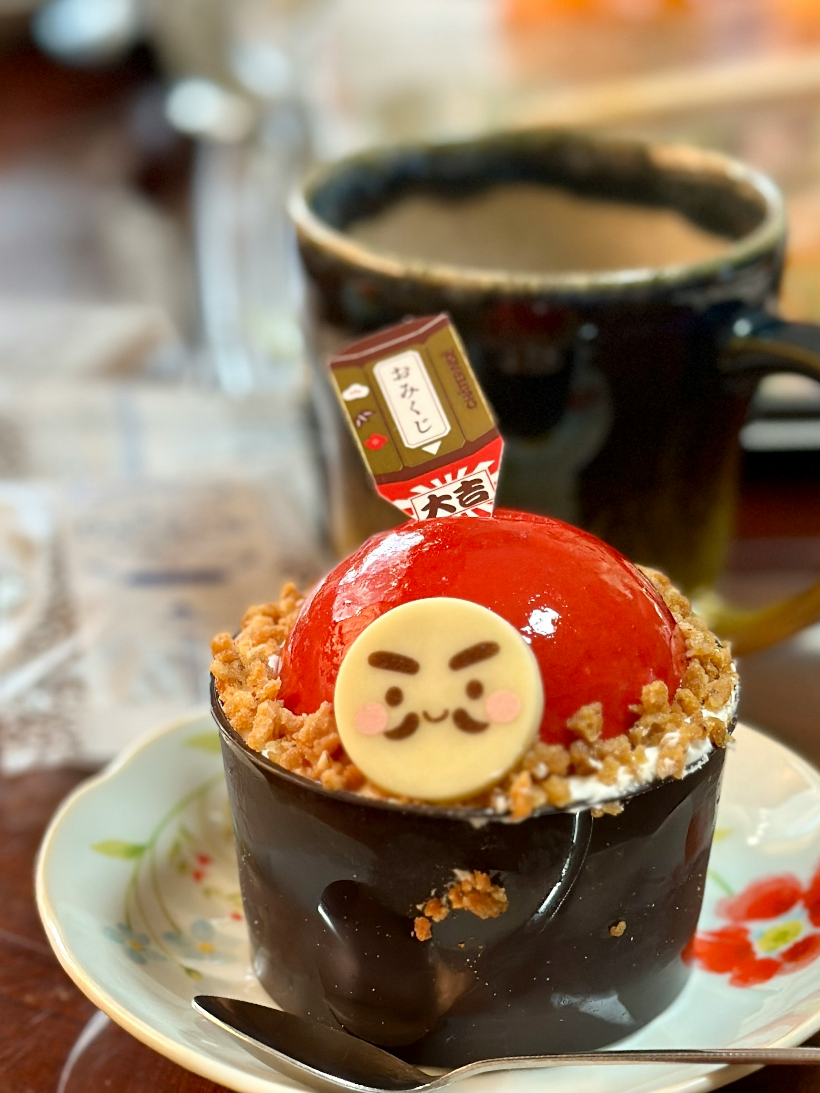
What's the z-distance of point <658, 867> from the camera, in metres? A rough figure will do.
0.27
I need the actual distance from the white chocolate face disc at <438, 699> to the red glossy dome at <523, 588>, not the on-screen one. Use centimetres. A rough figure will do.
2
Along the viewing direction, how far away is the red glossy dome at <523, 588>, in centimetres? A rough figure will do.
27
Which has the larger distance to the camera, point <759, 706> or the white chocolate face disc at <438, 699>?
point <759, 706>
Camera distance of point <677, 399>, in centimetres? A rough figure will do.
37
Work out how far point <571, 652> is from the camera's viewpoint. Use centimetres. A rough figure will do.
27
